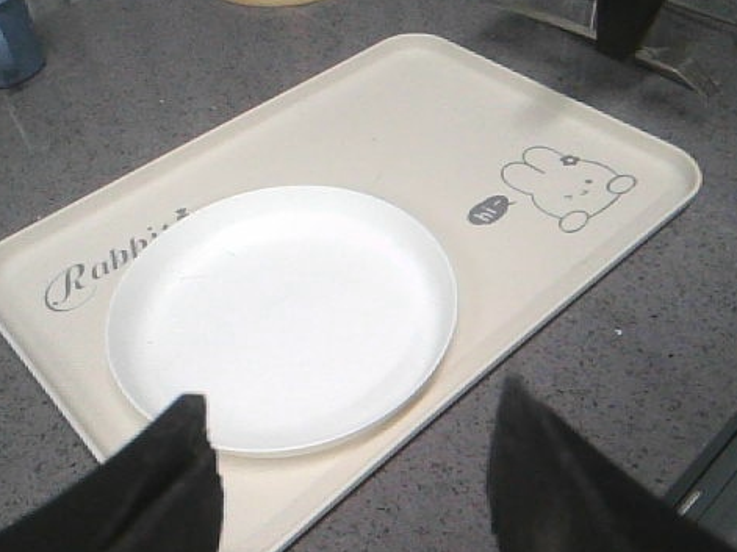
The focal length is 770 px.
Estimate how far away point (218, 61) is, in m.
0.615
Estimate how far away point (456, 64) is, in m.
0.581
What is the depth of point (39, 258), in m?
0.465
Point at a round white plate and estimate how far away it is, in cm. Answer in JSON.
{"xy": [294, 304], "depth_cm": 41.9}
